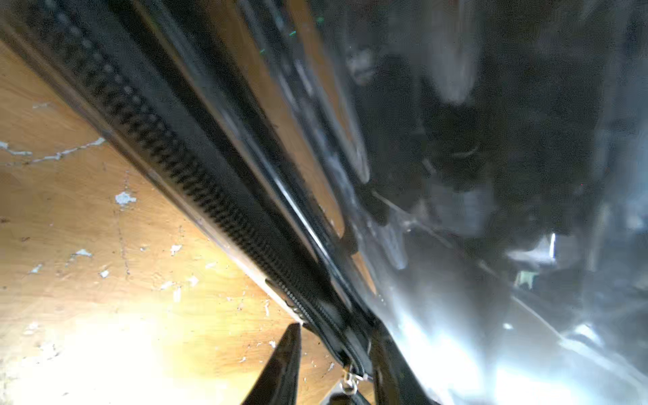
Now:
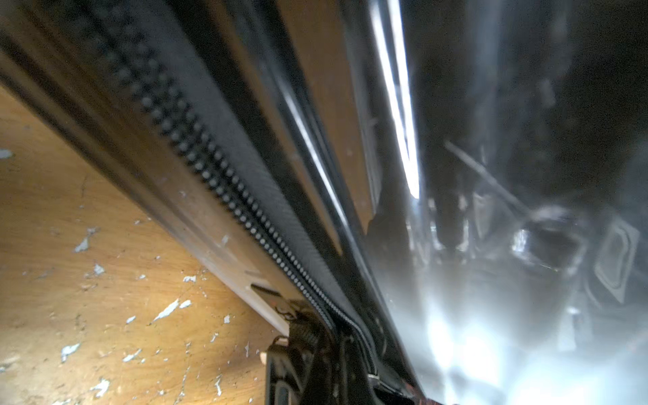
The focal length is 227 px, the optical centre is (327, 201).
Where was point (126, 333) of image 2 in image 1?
[206, 247]
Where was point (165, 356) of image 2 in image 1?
[229, 272]
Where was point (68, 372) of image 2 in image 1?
[173, 263]
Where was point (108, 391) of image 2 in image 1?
[194, 285]
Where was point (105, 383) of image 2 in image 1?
[193, 279]
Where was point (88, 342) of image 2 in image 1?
[184, 246]
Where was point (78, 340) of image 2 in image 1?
[178, 242]
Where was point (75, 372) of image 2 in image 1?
[176, 264]
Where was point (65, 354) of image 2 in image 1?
[171, 250]
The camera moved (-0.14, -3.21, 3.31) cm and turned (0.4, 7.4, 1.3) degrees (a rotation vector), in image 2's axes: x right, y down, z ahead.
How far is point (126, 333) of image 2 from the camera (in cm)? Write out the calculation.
In image 1: (206, 247)
Lens distortion: small, but non-square pixels can throw off triangulation
Depth ≈ 12.4 cm
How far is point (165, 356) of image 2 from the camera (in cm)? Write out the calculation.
In image 1: (229, 272)
Lens distortion: small, but non-square pixels can throw off triangulation
Depth ≈ 14.1 cm
